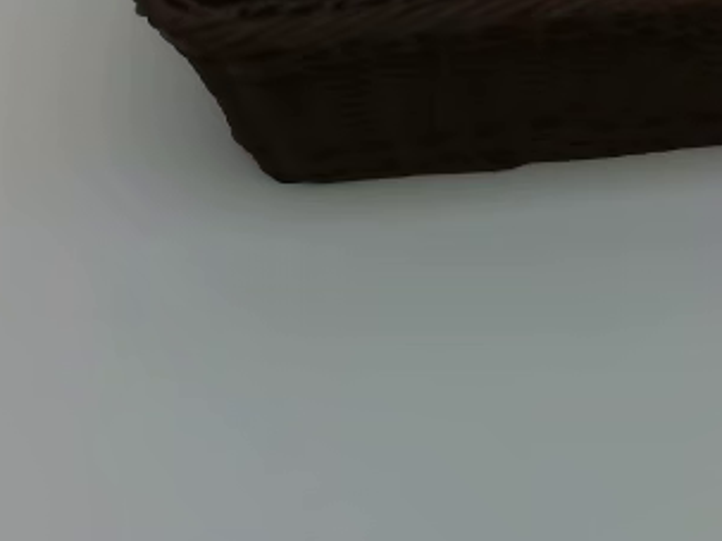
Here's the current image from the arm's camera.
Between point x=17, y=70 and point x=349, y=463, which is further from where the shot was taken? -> That's point x=17, y=70.
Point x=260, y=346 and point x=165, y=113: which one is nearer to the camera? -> It's point x=260, y=346.
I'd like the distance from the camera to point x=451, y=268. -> About 0.441 m.
